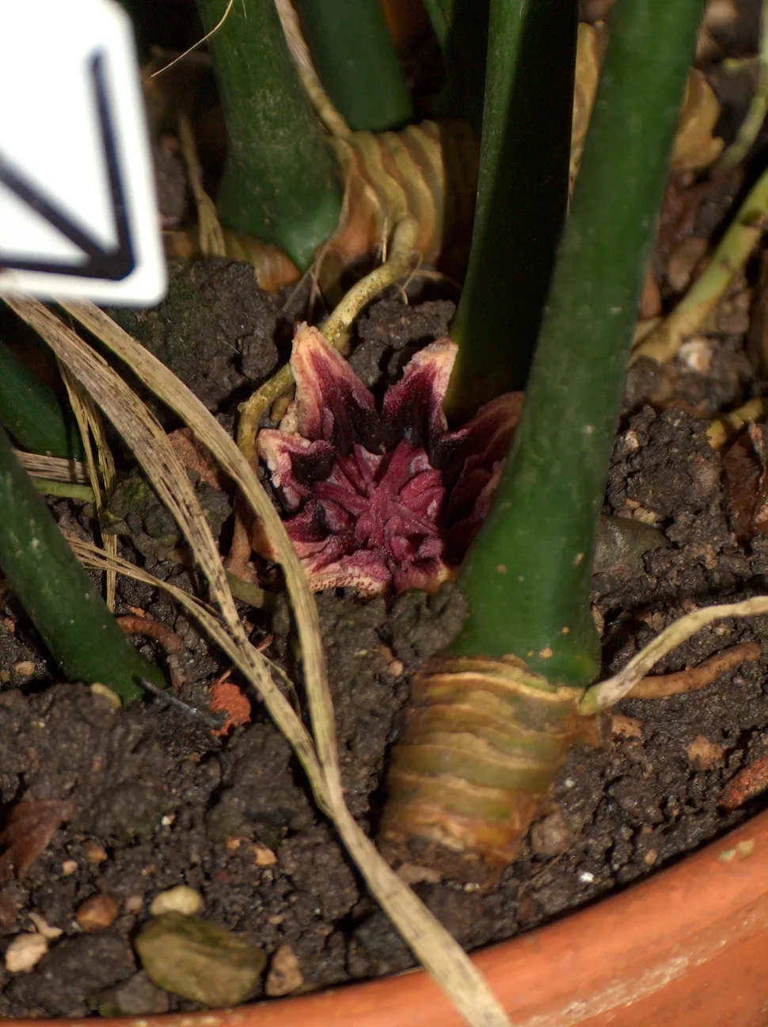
sensor-to-striped stem sheath near (477, 759) distance ... 144 millimeters
more distant: the thin root near (329, 333) or the light colored stone near (199, 960) ... the thin root
farther of pixel (268, 28) and pixel (561, 469) ... pixel (268, 28)
